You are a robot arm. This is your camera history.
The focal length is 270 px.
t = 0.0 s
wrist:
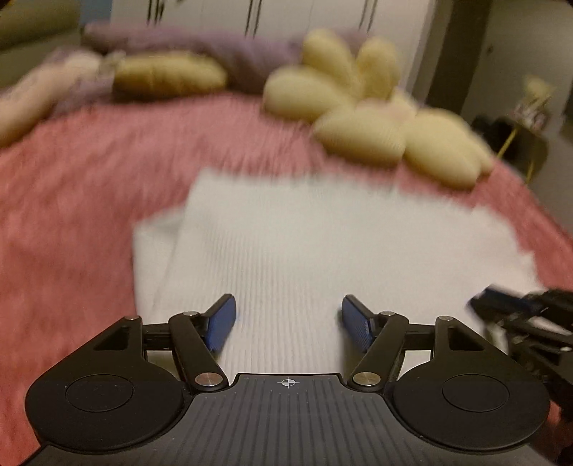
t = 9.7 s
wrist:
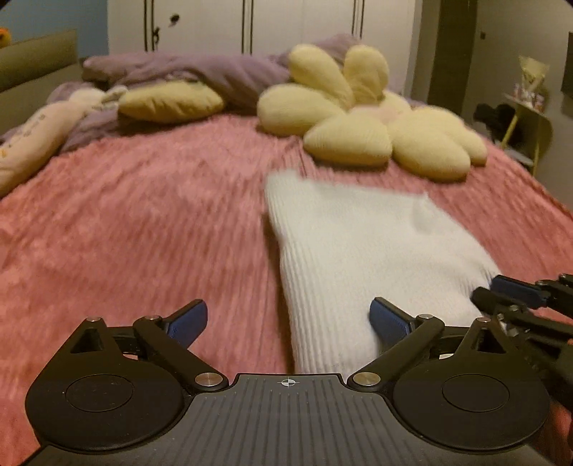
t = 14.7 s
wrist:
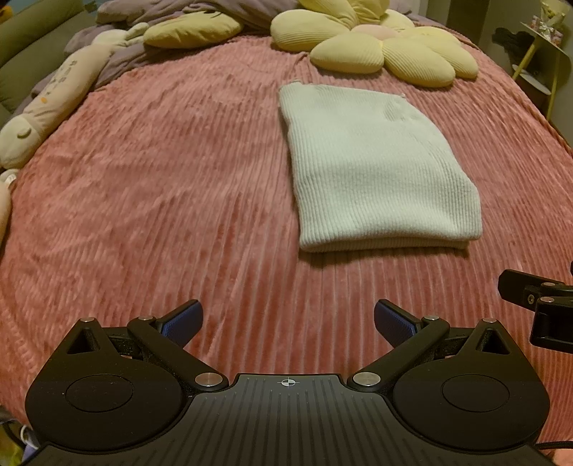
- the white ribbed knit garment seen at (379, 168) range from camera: 25.5 centimeters
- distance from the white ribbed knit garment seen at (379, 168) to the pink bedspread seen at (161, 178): 28.6 centimeters
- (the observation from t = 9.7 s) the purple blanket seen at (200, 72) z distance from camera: 60.4 centimeters
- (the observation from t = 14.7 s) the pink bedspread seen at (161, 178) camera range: 34.4 centimeters
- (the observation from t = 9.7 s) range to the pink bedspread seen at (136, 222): 29.7 centimeters
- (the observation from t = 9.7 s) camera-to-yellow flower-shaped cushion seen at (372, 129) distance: 42.5 centimeters
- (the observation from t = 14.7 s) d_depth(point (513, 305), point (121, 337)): 13.3 centimeters
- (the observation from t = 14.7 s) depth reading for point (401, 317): 11.1 centimeters
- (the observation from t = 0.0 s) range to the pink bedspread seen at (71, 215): 22.2 centimeters
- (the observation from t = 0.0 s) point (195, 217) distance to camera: 23.8 centimeters
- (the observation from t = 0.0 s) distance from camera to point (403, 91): 177.6 centimeters
